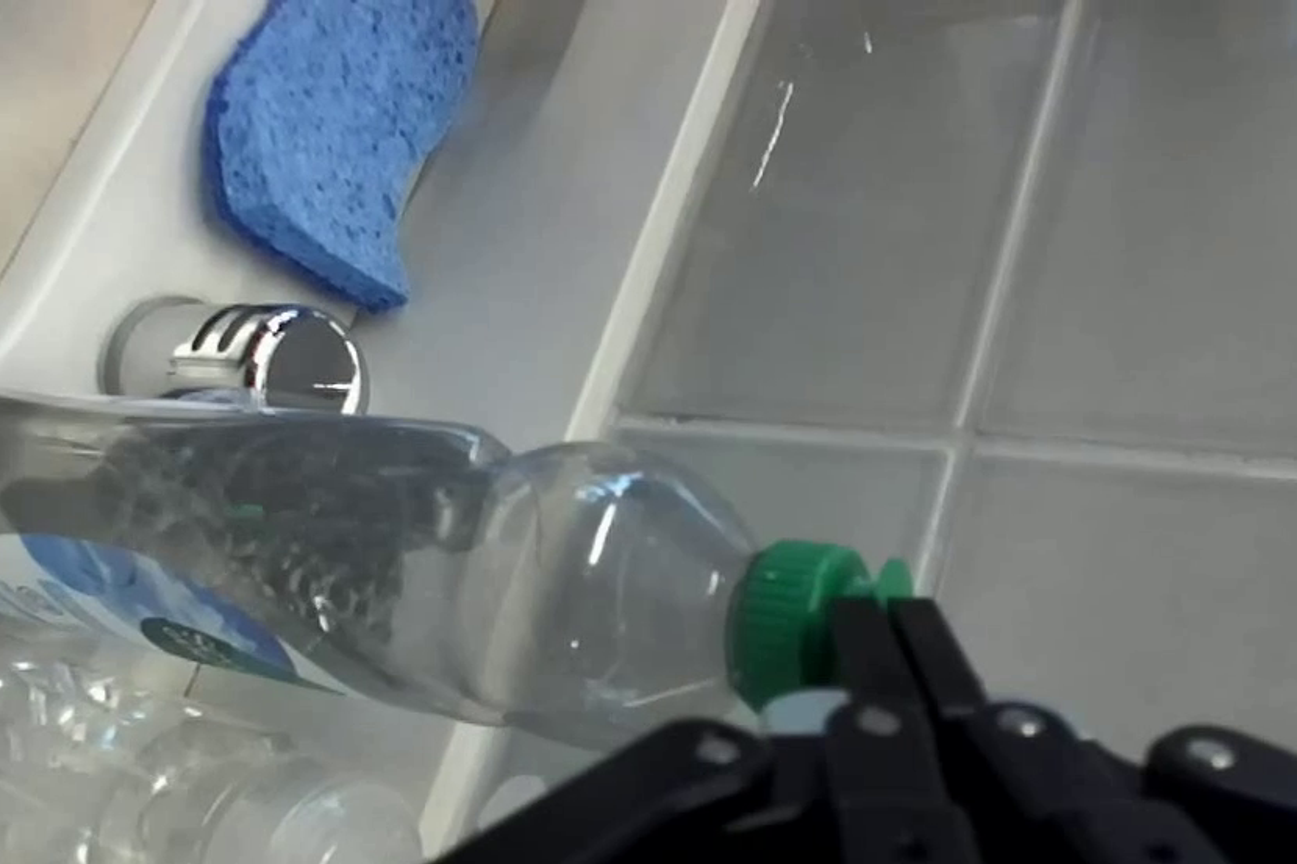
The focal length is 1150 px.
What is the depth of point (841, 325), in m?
0.300
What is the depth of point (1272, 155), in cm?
26.6
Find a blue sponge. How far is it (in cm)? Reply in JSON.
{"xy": [333, 139], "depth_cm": 33.3}
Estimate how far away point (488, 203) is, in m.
0.365
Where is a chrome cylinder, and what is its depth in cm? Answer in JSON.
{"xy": [310, 361], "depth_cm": 29.4}
